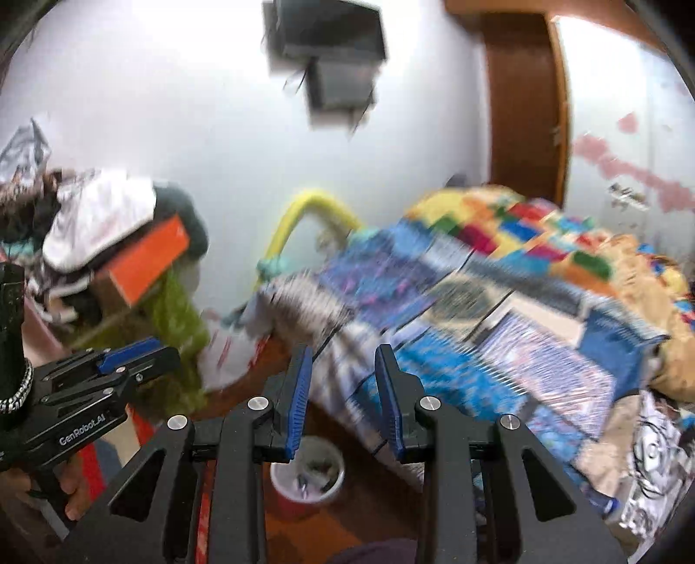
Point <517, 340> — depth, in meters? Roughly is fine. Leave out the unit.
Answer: 0.45
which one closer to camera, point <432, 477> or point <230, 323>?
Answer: point <432, 477>
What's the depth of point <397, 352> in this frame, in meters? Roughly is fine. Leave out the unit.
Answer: 0.48
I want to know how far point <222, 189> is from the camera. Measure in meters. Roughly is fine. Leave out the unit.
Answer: 1.04
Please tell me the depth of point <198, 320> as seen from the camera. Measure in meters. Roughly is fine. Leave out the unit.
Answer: 0.74
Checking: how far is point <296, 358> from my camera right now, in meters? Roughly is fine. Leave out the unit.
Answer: 0.10
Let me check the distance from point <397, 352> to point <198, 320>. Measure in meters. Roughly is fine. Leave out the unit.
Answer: 0.60
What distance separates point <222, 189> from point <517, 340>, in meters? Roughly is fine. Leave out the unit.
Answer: 1.18
